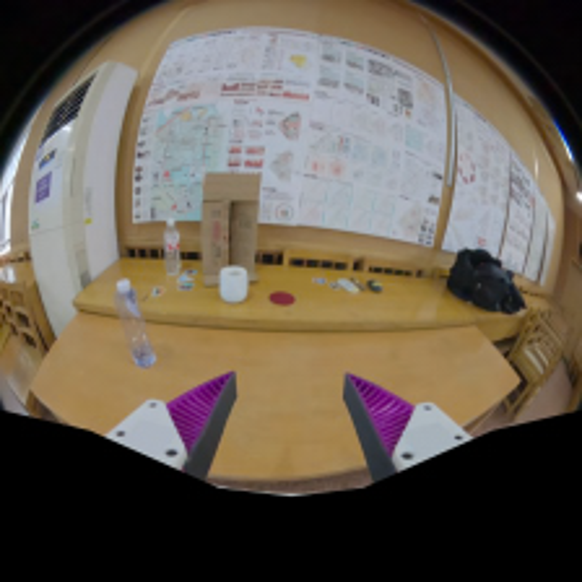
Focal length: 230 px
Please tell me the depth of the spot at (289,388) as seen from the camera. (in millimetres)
509 mm

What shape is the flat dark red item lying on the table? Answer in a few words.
Round, like a disc

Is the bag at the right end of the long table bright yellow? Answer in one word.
Black

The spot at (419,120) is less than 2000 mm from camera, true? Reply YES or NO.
YES

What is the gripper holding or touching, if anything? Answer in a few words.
Nothing, it's open and empty

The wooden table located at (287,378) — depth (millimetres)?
538 mm

